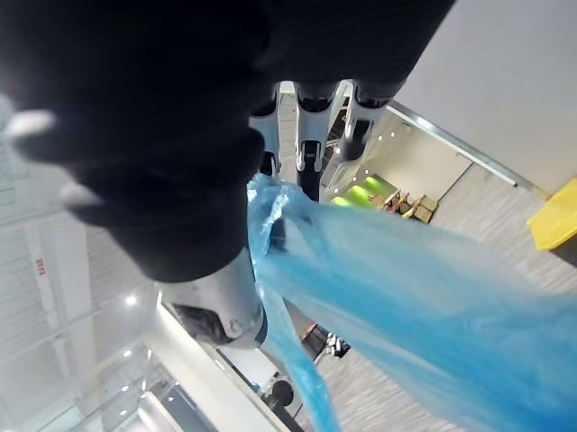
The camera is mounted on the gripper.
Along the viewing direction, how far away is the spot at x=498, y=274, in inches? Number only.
4
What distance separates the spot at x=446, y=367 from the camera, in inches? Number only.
3
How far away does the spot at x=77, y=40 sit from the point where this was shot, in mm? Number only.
34
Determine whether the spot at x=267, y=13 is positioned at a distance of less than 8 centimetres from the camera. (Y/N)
Y.
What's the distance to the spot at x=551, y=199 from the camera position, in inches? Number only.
41
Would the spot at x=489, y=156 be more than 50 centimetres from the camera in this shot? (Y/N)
Y.
